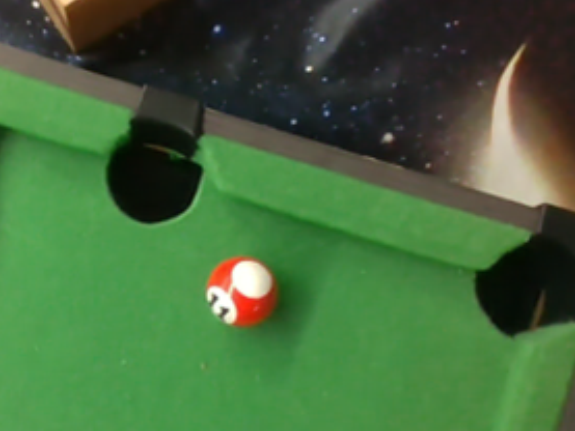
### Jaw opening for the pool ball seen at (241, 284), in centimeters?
2.4 centimeters.

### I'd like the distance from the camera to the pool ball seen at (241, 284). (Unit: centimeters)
32.2 centimeters.

